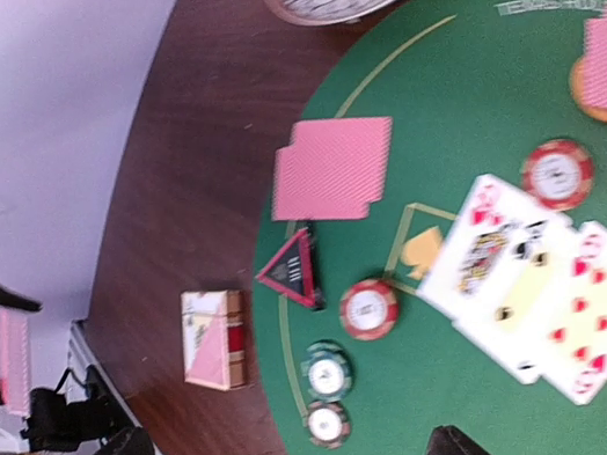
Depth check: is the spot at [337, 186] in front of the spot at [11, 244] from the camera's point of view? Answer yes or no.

Yes

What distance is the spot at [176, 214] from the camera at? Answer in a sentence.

Relative to the camera, the spot at [176, 214] sits at a depth of 43.5 cm.

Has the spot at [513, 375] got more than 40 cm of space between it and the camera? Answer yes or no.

No

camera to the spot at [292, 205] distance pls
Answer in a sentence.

Measured from the camera, the spot at [292, 205] is 32.3 cm away.

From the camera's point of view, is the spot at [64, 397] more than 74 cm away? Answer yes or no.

No

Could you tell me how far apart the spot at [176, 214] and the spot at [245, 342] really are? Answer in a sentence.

Measured in 3D, the distance from the spot at [176, 214] to the spot at [245, 342] is 17.6 cm.

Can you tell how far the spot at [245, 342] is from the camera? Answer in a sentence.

The spot at [245, 342] sits 34.5 cm from the camera.

